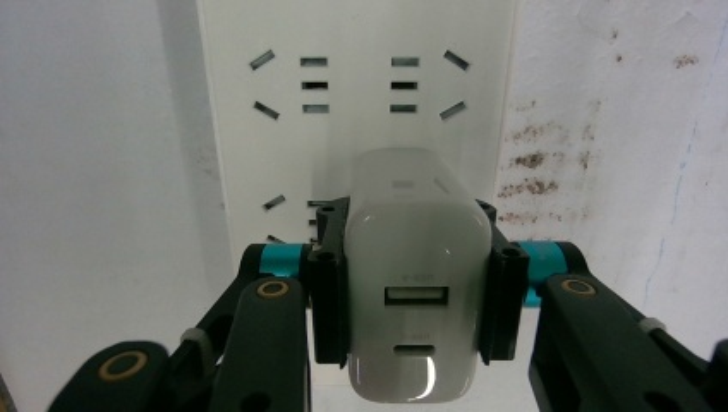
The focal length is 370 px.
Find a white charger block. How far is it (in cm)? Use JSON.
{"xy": [418, 225], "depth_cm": 7.5}
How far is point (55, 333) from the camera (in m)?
0.171
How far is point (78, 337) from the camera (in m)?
0.171
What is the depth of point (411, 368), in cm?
8.6
